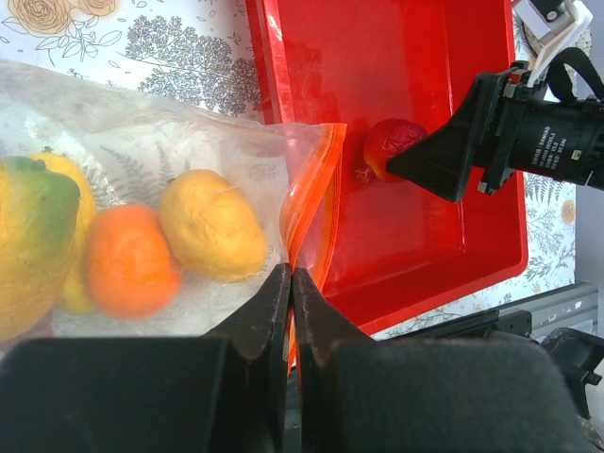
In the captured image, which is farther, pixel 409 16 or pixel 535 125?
pixel 409 16

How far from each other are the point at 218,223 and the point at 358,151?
217 millimetres

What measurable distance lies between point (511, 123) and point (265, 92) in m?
0.20

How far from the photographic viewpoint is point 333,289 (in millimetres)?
396

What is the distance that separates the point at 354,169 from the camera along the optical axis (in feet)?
1.32

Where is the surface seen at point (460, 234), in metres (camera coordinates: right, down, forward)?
(0.215, 0.006, 0.478)

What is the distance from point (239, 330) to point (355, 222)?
33.7 cm

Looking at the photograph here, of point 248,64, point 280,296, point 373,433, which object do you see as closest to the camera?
point 373,433

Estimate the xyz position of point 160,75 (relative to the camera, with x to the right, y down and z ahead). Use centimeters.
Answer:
(-11.5, -13.2, 31.5)

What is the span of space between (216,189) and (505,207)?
0.35 metres

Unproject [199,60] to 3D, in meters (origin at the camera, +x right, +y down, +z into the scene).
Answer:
(-0.085, -0.151, 0.329)

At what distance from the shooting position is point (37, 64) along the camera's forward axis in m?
0.28

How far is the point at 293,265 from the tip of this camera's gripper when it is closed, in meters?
0.01

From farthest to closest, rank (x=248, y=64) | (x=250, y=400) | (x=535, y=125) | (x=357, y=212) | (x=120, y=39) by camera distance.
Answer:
(x=357, y=212), (x=248, y=64), (x=120, y=39), (x=535, y=125), (x=250, y=400)

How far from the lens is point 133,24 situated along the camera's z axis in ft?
0.99

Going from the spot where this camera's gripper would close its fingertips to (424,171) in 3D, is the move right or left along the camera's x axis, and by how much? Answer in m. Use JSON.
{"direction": "right", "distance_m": 0.116}

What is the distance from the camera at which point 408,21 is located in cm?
42.4

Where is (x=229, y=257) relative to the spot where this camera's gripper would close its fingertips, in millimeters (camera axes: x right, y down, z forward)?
(-41, 0, 95)

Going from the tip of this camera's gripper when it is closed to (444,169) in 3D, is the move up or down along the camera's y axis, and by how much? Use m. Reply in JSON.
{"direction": "up", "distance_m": 0.069}

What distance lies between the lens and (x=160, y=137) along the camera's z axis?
12.45 inches

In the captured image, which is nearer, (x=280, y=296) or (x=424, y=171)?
(x=280, y=296)

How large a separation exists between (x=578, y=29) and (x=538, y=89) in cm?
4.1

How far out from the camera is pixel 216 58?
33.5 cm

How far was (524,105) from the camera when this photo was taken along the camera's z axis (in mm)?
265

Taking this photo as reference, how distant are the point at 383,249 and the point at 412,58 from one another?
0.740 ft

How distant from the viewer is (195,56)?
12.88 inches

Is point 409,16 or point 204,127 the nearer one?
point 204,127
